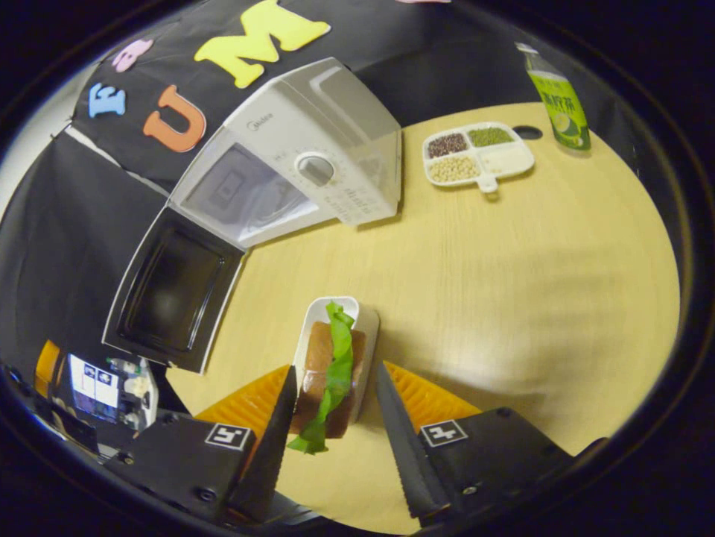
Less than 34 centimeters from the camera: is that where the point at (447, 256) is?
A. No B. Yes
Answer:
B. Yes
